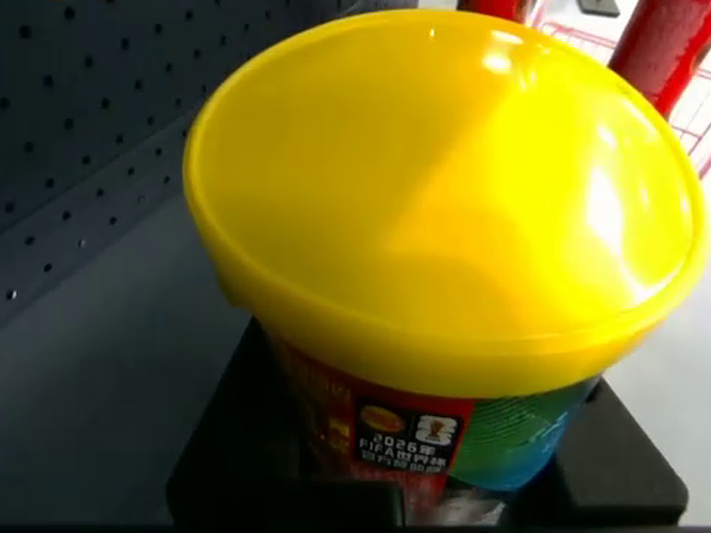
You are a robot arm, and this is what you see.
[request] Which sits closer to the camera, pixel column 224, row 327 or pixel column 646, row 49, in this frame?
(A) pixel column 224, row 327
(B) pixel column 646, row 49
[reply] (A)
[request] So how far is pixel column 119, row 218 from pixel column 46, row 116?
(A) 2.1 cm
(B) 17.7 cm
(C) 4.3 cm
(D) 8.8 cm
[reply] (D)
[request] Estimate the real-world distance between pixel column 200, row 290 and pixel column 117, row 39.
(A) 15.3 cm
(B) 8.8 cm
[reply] (A)
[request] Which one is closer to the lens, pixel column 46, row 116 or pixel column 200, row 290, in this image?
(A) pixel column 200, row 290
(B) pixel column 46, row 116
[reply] (B)
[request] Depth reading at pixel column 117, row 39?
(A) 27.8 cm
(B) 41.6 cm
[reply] (A)
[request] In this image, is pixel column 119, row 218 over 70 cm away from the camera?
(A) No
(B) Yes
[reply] (A)
